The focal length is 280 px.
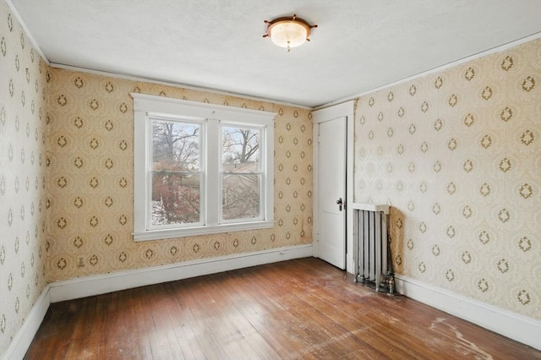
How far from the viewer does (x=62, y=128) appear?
10.3 feet

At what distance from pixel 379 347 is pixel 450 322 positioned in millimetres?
965

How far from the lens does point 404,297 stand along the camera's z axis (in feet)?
10.9

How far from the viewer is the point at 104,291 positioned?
3328 mm

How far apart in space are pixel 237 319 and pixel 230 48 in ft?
8.63

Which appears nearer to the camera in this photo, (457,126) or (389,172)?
(457,126)

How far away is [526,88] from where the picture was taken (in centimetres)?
245

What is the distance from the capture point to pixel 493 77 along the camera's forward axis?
2.66 metres

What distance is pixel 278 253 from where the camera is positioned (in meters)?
4.62

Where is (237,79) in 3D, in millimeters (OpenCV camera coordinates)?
(-422, -1265, 3535)

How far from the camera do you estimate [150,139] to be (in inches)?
145

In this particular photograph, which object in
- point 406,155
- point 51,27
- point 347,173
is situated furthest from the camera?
point 347,173

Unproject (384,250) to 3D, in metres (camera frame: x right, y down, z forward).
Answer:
(1.40, 0.87, 3.45)

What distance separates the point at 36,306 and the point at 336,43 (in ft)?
11.9

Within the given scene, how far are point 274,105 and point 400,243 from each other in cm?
277

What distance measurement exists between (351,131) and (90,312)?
155 inches

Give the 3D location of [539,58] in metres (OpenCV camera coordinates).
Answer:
(2.27, -1.02, 2.36)

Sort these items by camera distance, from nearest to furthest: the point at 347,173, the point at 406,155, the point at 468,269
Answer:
the point at 468,269 → the point at 406,155 → the point at 347,173

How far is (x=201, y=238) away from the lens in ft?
13.1

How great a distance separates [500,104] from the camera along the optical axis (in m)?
2.62

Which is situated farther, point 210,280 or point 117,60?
point 210,280

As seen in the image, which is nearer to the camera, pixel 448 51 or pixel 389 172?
pixel 448 51

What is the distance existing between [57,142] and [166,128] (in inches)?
47.6
